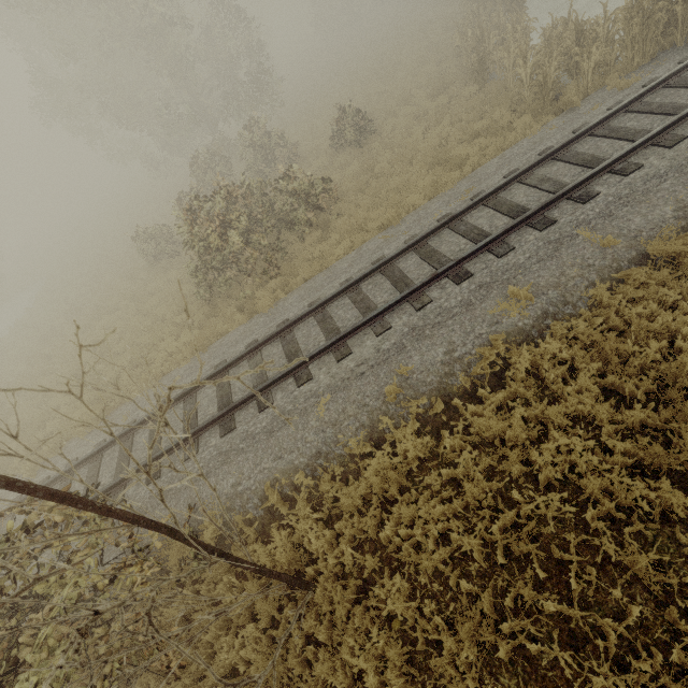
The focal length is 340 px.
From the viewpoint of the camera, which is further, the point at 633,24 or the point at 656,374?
the point at 633,24

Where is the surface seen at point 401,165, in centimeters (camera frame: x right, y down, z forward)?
(215, -669, 1287)

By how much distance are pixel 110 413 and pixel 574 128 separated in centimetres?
1596

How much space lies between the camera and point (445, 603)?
15.6 feet

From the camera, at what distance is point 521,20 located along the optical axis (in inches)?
529

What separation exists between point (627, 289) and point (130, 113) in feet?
95.9

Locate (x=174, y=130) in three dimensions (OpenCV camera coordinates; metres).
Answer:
(-11.49, -14.48, 23.34)

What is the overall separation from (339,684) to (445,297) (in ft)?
21.5

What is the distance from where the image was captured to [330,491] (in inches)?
248

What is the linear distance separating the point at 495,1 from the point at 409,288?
2009 cm

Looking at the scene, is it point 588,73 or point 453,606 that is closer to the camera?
point 453,606

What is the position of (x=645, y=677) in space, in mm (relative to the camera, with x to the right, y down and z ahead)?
(2999, 3320, 3422)

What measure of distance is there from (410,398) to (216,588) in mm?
4760

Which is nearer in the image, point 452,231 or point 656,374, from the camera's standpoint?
point 656,374

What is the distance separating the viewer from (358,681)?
466cm

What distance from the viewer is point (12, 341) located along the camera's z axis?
21.4 m

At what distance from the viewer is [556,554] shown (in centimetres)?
446

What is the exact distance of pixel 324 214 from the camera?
1299cm

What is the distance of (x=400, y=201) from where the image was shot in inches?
467

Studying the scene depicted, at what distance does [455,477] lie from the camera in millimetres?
5719

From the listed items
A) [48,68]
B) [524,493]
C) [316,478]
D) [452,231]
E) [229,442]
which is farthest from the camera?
[48,68]

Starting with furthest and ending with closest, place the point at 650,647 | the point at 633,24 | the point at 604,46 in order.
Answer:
1. the point at 604,46
2. the point at 633,24
3. the point at 650,647
